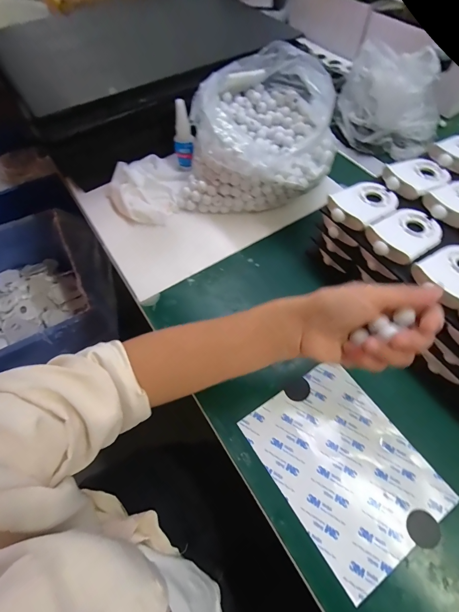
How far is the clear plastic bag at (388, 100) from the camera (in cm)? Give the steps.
Opposite edges: (379, 41), (379, 155)
Actual size ≈ 19.8 cm
Size in pixels = 155 − 41 = 114 px
Focal length ≈ 310 px
Distance = focal length × actual size / size in pixels = 310 × 19.8 / 114 = 53.8 cm
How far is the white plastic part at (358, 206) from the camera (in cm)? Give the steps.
Opposite edges: (333, 219), (393, 192)
Actual size ≈ 7.9 cm
Size in pixels = √((393 − 333)² + (219 − 192)²) = 66 px
Distance = focal length × actual size / size in pixels = 310 × 7.9 / 66 = 37.1 cm
